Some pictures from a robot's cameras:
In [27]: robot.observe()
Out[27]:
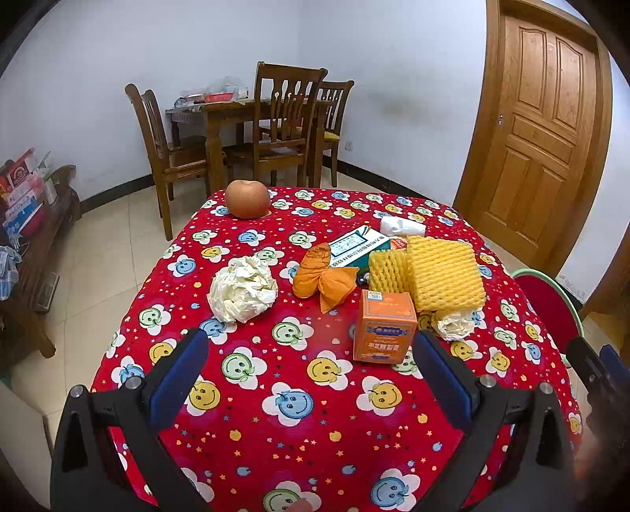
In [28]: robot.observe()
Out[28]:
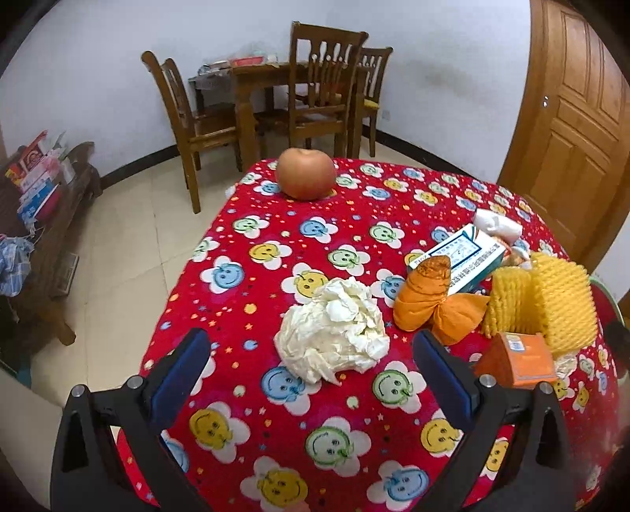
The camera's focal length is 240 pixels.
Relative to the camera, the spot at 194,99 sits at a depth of 159 cm.
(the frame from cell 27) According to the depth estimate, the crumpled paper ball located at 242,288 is 21 cm from the camera.
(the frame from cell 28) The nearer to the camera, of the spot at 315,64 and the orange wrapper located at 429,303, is the orange wrapper located at 429,303.
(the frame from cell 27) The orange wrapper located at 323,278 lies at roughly 24 cm from the camera.
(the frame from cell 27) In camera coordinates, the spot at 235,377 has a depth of 18 cm.
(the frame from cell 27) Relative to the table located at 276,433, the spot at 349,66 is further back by 154 cm.
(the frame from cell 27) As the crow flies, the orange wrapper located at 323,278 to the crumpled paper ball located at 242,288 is 8 cm.
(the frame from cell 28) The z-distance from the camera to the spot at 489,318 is 16 cm.
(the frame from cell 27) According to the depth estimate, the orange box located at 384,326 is 17 cm from the camera.
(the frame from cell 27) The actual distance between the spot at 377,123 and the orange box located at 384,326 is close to 209 cm.
